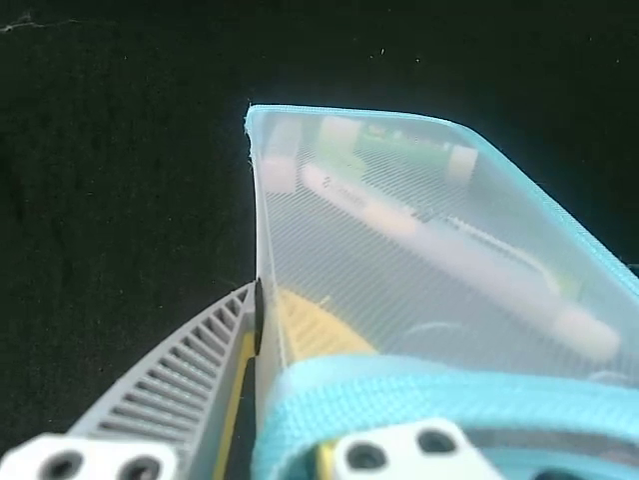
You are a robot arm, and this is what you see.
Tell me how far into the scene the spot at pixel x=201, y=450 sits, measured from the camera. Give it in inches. It's 3.3 inches away.
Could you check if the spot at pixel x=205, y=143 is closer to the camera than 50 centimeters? yes
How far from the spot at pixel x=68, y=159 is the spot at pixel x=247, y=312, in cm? I get 26.2 centimeters.
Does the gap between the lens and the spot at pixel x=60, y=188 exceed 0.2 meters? yes
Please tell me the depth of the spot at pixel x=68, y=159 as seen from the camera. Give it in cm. I'd estimate 32.4 centimeters.
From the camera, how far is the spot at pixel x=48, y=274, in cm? Looks like 30.6 centimeters.
